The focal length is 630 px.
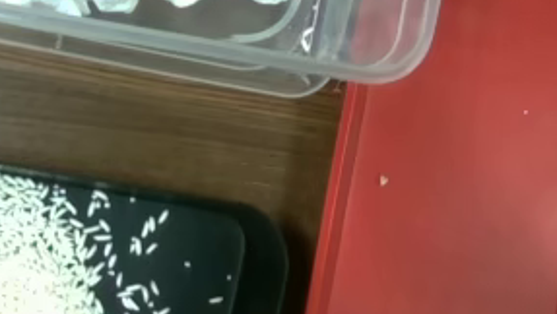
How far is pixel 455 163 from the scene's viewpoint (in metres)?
0.31

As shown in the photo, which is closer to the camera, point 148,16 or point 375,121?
point 148,16

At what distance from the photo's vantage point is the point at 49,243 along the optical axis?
27.2 cm

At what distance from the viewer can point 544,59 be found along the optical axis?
32.1 cm

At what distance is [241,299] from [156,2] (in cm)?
13.5

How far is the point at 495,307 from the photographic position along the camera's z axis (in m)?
0.32

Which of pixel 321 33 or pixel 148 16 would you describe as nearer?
pixel 148 16

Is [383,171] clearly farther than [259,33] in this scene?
Yes

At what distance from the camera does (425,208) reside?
0.31 meters

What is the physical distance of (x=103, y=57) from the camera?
0.27 metres

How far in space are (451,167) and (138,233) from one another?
152mm

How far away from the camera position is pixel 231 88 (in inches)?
11.29

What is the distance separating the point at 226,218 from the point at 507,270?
0.15 metres

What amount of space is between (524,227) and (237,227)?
153 mm

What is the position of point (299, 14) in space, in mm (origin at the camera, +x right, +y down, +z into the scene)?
(10, -65, 287)

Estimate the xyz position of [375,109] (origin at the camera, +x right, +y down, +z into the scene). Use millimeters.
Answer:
(48, -23, 301)

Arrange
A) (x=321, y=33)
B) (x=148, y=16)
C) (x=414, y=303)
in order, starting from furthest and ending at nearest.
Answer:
(x=414, y=303) → (x=321, y=33) → (x=148, y=16)

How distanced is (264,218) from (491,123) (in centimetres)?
12.7

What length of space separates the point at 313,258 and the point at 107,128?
0.11 meters

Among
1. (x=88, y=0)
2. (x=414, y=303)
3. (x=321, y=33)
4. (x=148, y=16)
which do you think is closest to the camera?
(x=88, y=0)

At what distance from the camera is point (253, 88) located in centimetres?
28.7

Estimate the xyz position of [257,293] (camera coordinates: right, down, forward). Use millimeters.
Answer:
(-9, 62, 293)

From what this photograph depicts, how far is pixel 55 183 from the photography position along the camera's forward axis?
0.27 metres
